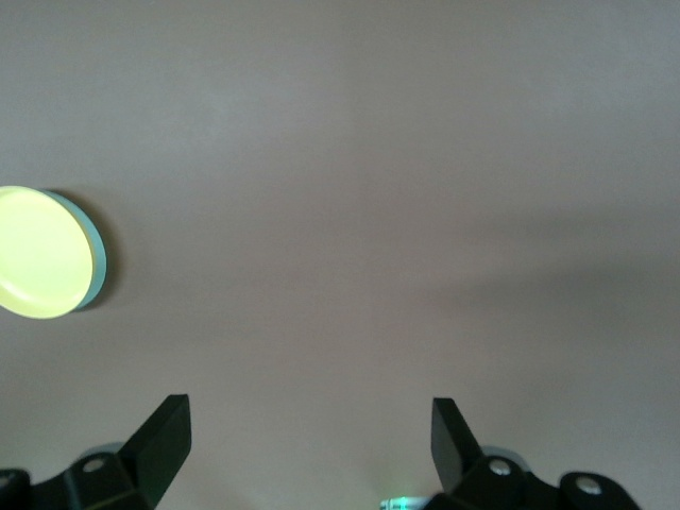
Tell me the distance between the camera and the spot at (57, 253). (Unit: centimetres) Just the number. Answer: 58
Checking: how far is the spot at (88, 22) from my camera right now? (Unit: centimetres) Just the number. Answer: 52
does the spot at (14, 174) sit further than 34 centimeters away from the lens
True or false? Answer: True.
